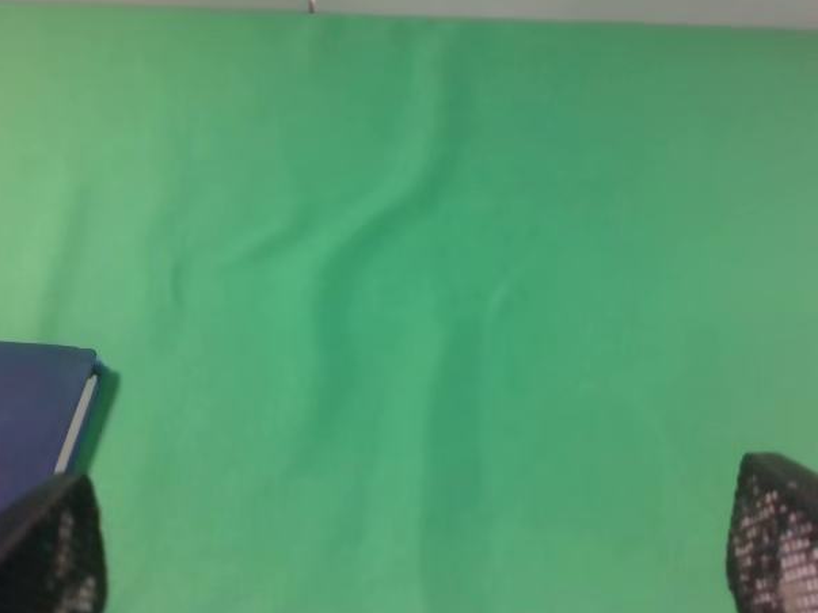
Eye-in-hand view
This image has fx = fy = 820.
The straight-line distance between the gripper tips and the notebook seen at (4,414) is 34 cm.
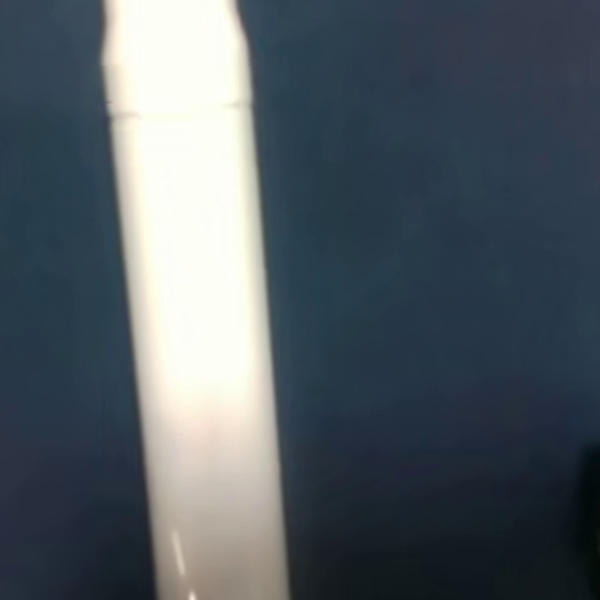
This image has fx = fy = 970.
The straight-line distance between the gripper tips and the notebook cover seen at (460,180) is 5 cm.
